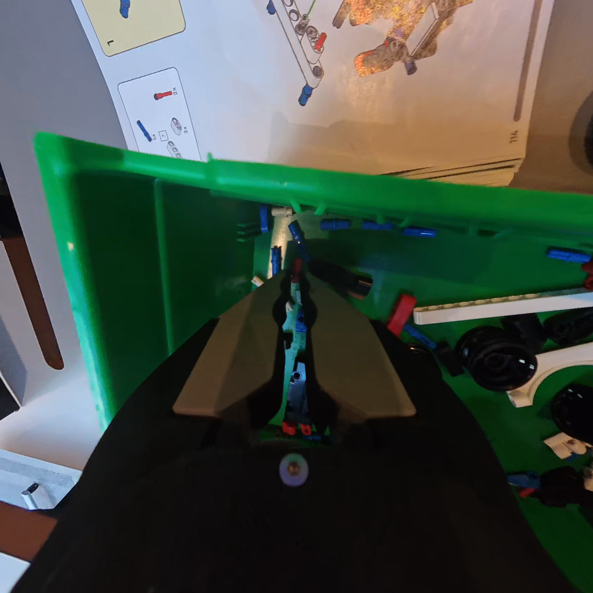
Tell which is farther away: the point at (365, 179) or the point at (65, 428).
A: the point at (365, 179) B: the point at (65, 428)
B
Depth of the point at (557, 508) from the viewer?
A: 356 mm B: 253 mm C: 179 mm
C
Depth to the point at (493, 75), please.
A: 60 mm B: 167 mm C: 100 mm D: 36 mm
C
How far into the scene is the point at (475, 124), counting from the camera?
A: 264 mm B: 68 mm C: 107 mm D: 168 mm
C
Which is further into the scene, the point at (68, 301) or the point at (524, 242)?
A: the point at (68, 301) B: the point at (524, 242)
A
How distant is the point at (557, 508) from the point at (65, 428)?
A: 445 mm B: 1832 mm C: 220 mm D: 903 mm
A
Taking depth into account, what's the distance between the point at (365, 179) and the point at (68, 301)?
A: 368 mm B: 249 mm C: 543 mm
B
